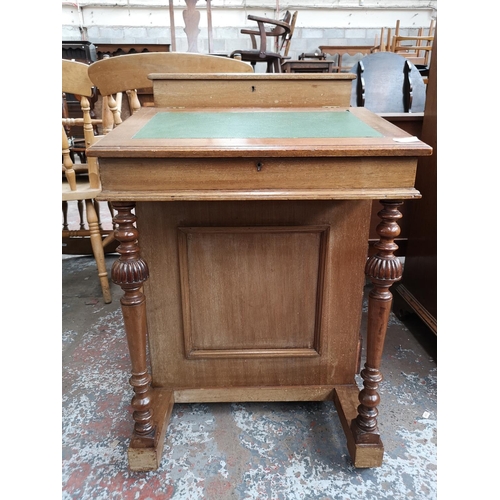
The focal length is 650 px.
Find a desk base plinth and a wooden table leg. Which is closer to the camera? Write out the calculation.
Desk base plinth: pixel (252, 395), depth ≈ 145.0 cm
Wooden table leg: pixel (137, 344), depth ≈ 125.0 cm
Comparison: 125.0 < 145.0
Answer: wooden table leg
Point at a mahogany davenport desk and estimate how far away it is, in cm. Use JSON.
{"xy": [254, 257], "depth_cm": 136.8}
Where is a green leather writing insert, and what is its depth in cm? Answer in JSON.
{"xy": [256, 125], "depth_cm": 122.0}
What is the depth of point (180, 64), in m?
1.640
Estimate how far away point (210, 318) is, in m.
1.417
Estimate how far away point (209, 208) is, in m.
1.322
